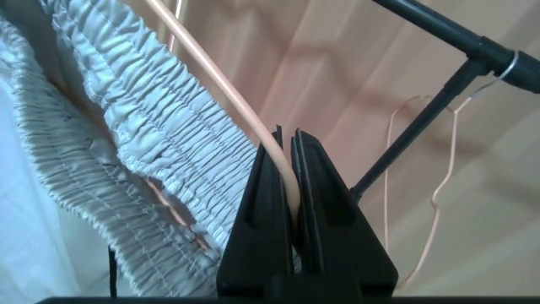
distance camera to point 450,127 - 64.5 cm
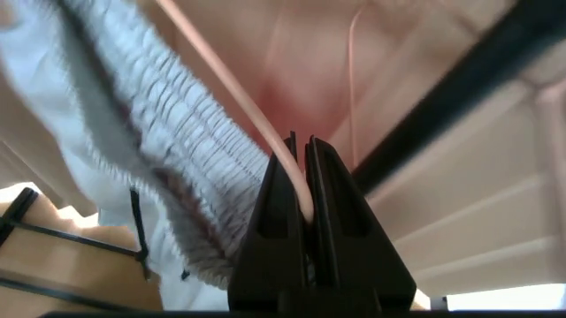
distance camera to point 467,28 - 36.0 cm
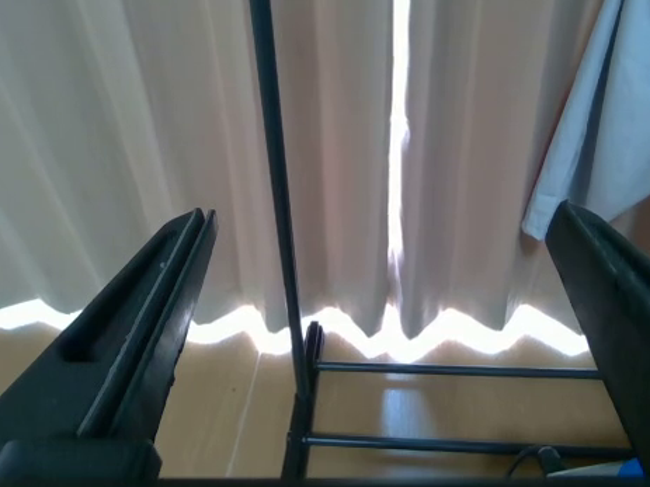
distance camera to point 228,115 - 75.8 cm
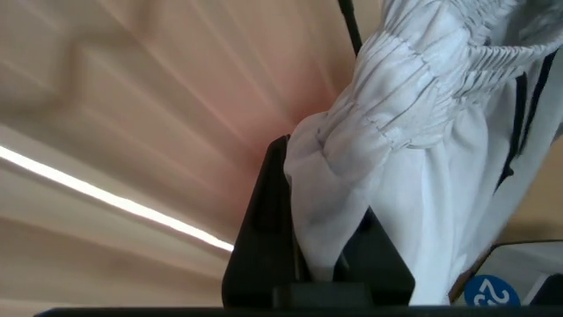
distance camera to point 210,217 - 80.2 cm
